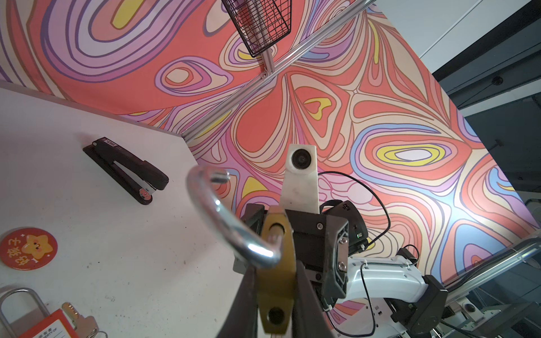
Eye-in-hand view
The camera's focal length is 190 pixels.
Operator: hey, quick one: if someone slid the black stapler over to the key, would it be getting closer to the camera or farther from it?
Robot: closer
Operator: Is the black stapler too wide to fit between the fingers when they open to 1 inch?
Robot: Yes
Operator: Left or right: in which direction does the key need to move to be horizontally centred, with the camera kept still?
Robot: right
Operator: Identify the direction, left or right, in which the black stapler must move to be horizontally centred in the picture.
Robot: right
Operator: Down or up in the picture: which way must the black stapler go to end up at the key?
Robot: down
